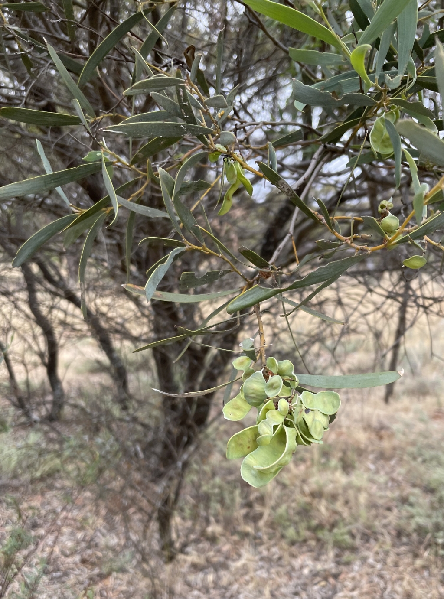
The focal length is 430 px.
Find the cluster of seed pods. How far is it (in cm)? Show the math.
Location: (275, 418)
Edge pixels: (251, 484), (293, 365)
Size in the image = √((293 − 251)² + (484 − 365)²) = 126 px
Real size ≈ 6.6 cm
Depth = focal length × real size / size in the image = 430 × 6.6 / 126 = 22.5 cm
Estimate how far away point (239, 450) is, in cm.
22.7
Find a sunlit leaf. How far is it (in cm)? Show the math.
Location: (349, 380)
Edge pixels: (299, 382), (399, 378)
Size in the image = √((399 − 299)² + (382 − 378)²) = 100 px
Real size ≈ 5.6 cm
Depth = focal length × real size / size in the image = 430 × 5.6 / 100 = 24.1 cm
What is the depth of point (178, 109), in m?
0.243
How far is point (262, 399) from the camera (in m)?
0.228
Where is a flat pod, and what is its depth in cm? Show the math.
Location: (269, 457)
Edge pixels: (246, 481), (295, 431)
Size in the image = √((295 − 246)² + (481 − 431)²) = 70 px
Real size ≈ 3.4 cm
Depth = focal length × real size / size in the image = 430 × 3.4 / 70 = 20.9 cm
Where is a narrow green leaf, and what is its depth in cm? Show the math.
Location: (301, 283)
Edge pixels: (226, 308), (365, 255)
Size in the image = √((365 − 226)² + (308 − 255)²) = 149 px
Real size ≈ 8.1 cm
Depth = focal length × real size / size in the image = 430 × 8.1 / 149 = 23.4 cm
